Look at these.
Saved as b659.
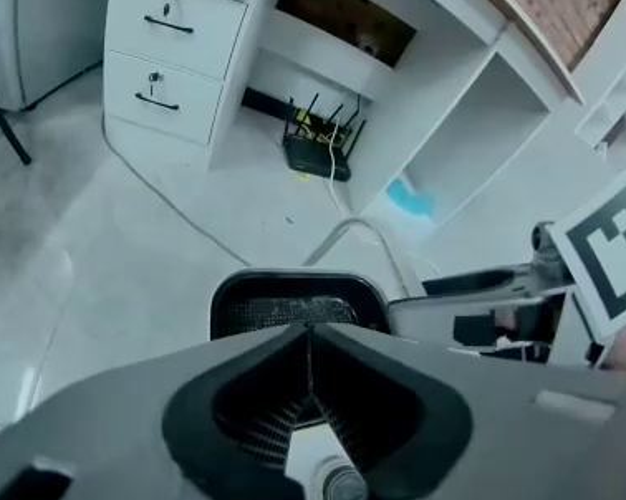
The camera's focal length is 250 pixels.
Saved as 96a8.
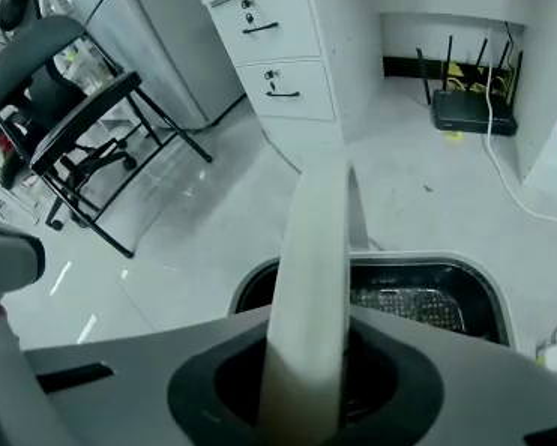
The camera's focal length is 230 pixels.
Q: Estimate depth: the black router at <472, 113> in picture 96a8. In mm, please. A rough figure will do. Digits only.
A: 475
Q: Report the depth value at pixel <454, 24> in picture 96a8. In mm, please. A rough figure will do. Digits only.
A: 449
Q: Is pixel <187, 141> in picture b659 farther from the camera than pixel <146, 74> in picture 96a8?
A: No.
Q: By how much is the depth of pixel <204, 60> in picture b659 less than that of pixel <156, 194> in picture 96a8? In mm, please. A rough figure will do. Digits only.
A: 432
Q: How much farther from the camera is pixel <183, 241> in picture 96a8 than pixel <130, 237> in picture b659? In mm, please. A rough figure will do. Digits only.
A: 190
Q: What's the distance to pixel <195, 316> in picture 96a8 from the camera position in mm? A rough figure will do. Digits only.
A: 528
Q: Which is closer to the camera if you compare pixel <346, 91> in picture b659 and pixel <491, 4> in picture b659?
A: pixel <491, 4> in picture b659
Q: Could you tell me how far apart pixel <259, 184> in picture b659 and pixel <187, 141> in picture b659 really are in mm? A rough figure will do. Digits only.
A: 247
